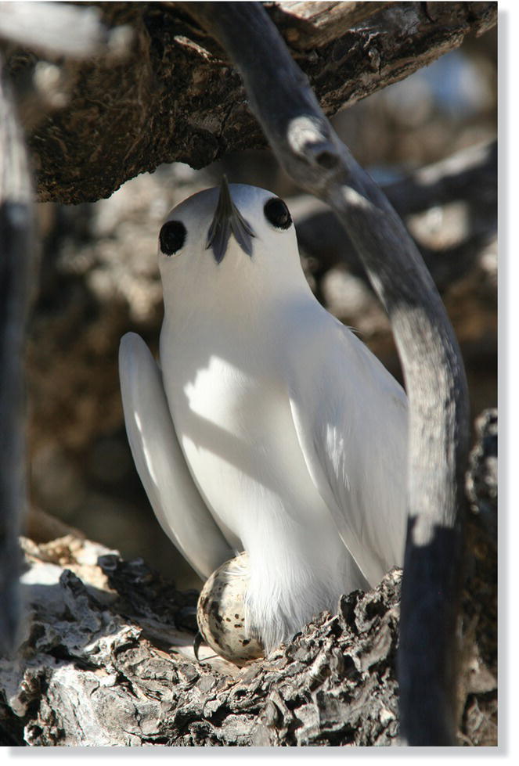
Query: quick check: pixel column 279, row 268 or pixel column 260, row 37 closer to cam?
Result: pixel column 260, row 37
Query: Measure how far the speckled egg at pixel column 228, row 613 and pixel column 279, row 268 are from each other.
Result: 0.140 m
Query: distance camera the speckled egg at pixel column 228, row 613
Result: 0.536 m
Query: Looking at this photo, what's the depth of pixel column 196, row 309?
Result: 0.546 m
